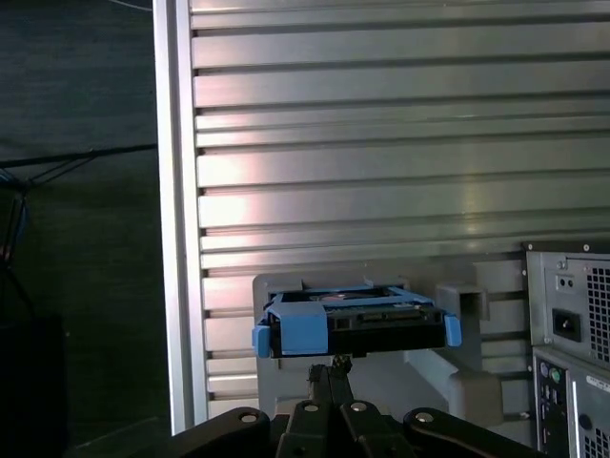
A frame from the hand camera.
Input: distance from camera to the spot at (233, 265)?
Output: 36.8 centimeters
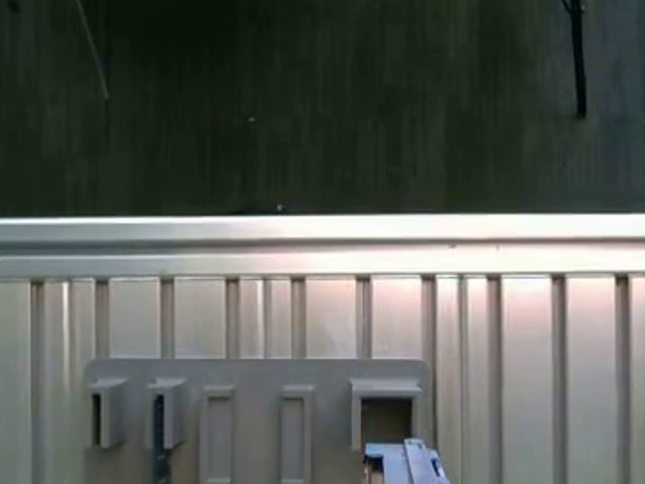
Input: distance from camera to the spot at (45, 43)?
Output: 132.7 centimeters
